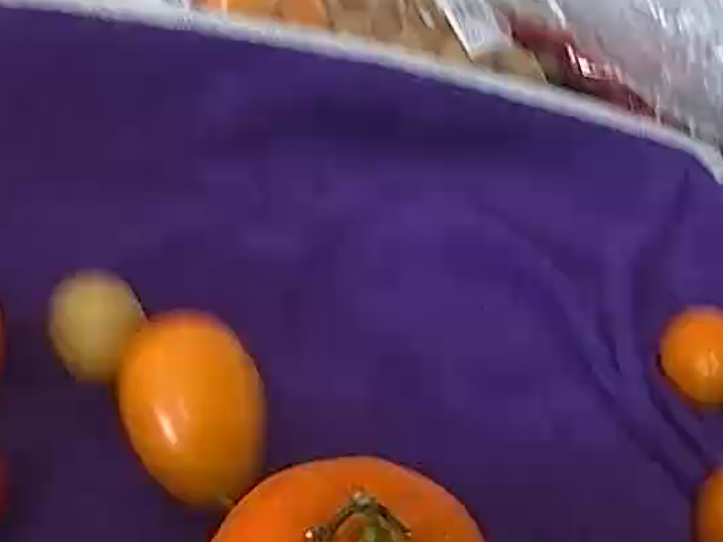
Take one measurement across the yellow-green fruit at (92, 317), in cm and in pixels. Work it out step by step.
Actual span ≈ 2.4 cm
Endpoints: (67, 368), (114, 275)
Span in the image = √((114 − 67)² + (368 − 275)²) = 104 px
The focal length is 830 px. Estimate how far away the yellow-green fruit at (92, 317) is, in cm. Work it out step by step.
Distance = focal length × actual span / span in the image = 830 × 2.4 / 104 = 19.2 cm
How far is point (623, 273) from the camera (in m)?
0.291
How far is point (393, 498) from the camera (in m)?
0.110
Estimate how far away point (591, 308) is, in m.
0.276
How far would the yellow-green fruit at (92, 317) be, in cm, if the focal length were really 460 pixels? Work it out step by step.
Distance = focal length × actual span / span in the image = 460 × 2.4 / 104 = 10.6 cm
